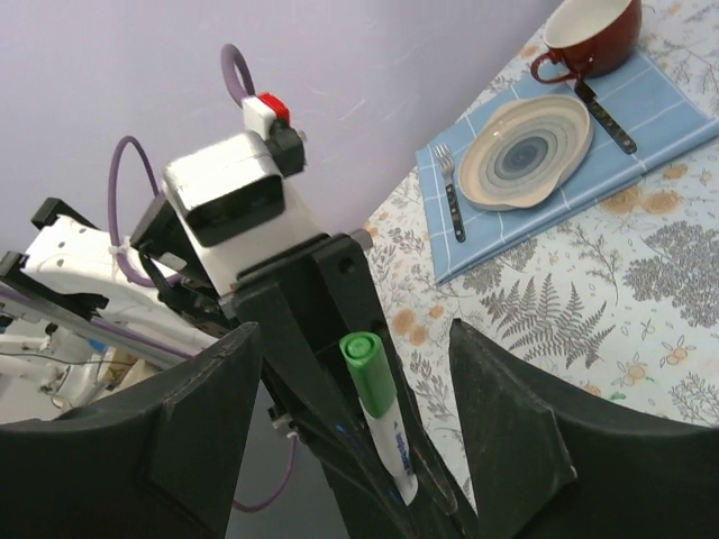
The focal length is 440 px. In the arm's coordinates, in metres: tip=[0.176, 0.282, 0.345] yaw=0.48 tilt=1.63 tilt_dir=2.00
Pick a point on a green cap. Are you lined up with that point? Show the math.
Green cap: pixel (363, 348)
Where the gripper would land if lowered vertically: (651, 533)
Offset right in the picture ≈ 0.010 m, after correcting for the viewing angle (in raw pixels, the point is left of the landing spot)
Offset up in the picture ≈ -0.015 m, after correcting for the viewing angle (in raw pixels, the point is above the landing spot)
Picture right, in the arm's axes = (cos(yaw), sin(yaw)) = (cos(0.48), sin(0.48)) = (0.887, 0.462)
Picture up, in the arm's axes = (-sin(yaw), cos(yaw)) = (-0.462, 0.887)
Move = offset right × picture right + offset up × picture up = 0.010 × (0.887, 0.462) + (-0.015) × (-0.462, 0.887) = (0.016, -0.009) m
Target = tip + move = (0.176, 0.282) + (0.016, -0.009) = (0.192, 0.273) m
Length of the move = √(0.016² + (-0.009)²) = 0.018 m
Lined up (within 0.02 m)? 0.018 < 0.02, so yes
